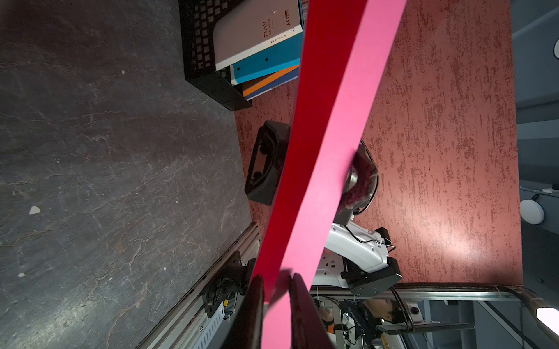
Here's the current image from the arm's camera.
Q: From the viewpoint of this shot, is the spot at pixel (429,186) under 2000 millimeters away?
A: Yep
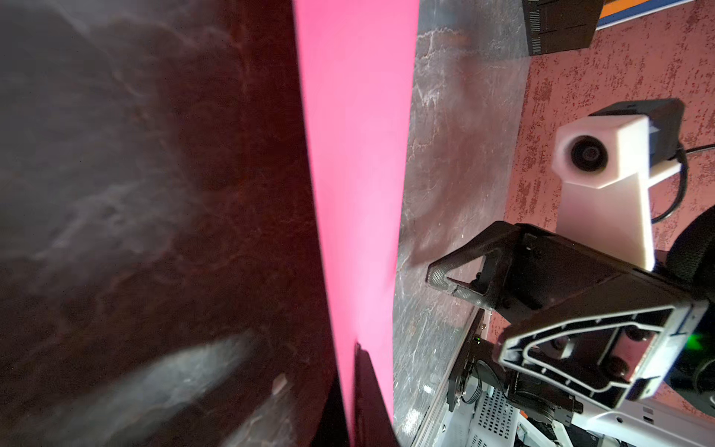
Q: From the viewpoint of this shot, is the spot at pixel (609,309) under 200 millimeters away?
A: Yep
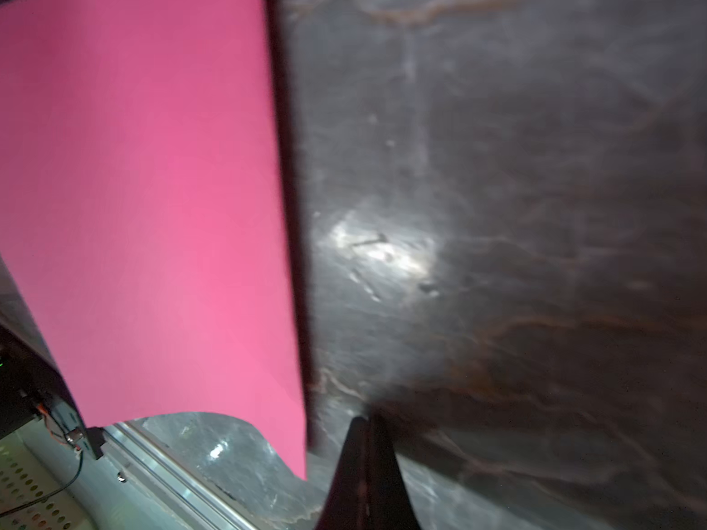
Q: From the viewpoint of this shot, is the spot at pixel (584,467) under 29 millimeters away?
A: Nope
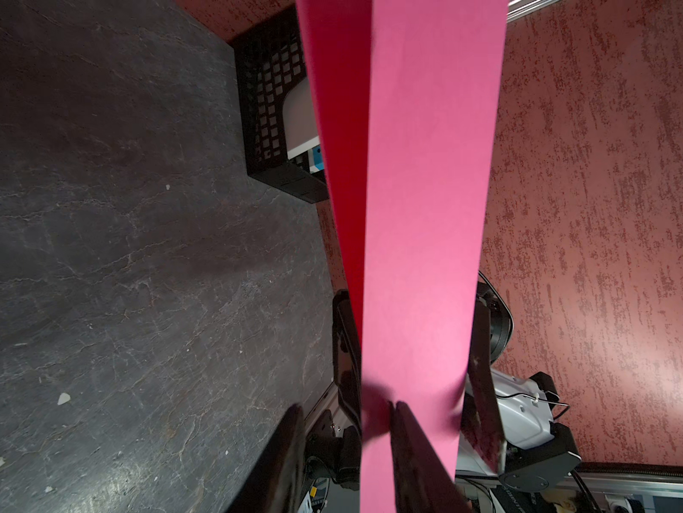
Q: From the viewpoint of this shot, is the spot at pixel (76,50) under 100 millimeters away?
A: Nope
